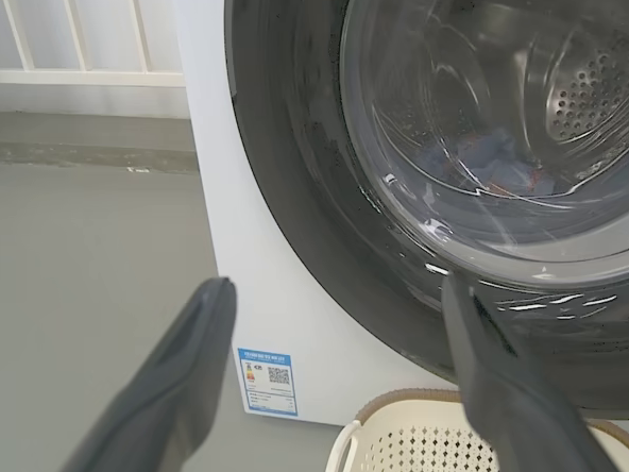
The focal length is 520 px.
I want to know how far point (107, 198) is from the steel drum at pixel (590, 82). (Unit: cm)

About 113.8 centimeters, straight-line.

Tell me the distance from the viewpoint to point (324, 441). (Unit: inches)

Somewhere near 25.5 inches.

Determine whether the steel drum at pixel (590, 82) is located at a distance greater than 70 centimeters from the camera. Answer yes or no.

no

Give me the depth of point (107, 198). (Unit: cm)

I'd say 127.4 centimeters.

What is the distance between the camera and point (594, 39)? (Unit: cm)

Approximately 37.0 centimeters.

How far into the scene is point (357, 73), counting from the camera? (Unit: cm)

It's roughly 42.3 centimeters from the lens.

